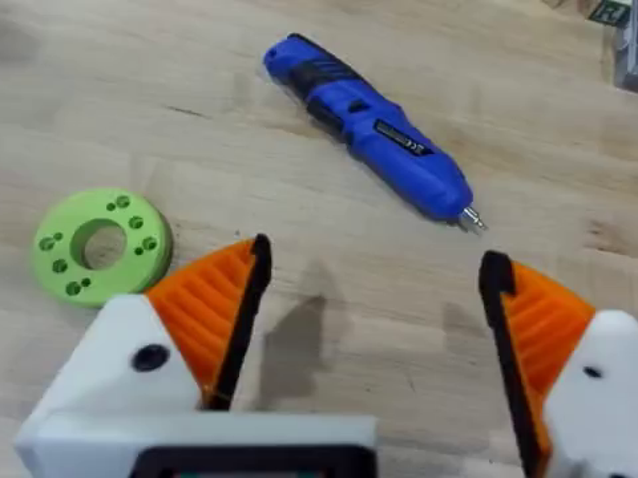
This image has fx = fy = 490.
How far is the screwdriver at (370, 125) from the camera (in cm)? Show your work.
Physical size ≈ 22.4 cm
Edges: (281, 41), (480, 230)
Size in pixels = sqrt((480 - 281)^2 + (230 - 41)^2) = 274 px
Depth = focal length * physical size / size in pixels = 490 * 22.4 / 274 = 40.1 cm
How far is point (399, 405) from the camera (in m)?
0.358
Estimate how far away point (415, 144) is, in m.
0.371
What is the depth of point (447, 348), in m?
0.374
